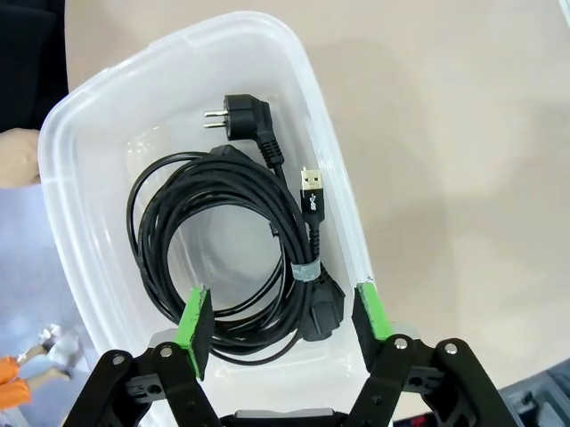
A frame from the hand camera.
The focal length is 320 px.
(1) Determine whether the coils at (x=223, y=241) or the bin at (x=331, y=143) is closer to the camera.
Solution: the bin
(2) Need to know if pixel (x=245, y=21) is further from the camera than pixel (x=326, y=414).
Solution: yes
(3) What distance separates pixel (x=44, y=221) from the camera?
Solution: 138.4 centimeters
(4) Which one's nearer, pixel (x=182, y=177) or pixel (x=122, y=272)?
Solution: pixel (x=182, y=177)
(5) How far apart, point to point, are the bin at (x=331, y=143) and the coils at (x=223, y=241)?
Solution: 16.1 centimeters
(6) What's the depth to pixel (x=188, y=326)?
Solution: 11.3 centimeters
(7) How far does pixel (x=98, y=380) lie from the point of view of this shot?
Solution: 8.1 centimeters
